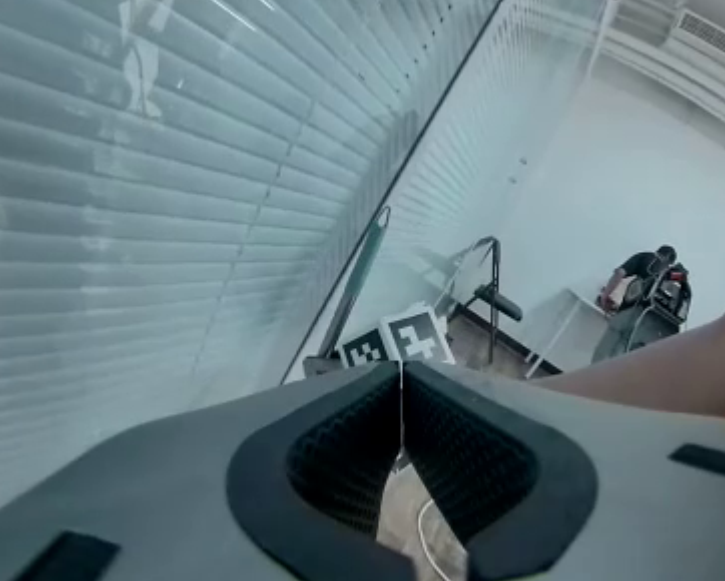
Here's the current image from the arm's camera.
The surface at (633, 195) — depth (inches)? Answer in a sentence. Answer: Looking through the camera, the surface at (633, 195) is about 70.4 inches away.
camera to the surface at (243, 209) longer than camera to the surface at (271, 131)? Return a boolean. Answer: true
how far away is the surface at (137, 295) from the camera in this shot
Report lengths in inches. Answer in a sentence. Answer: The camera sees the surface at (137, 295) at a depth of 9.3 inches.
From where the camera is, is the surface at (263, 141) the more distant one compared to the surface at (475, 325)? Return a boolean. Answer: false
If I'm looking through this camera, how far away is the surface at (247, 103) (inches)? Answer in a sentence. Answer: The camera sees the surface at (247, 103) at a depth of 7.5 inches.
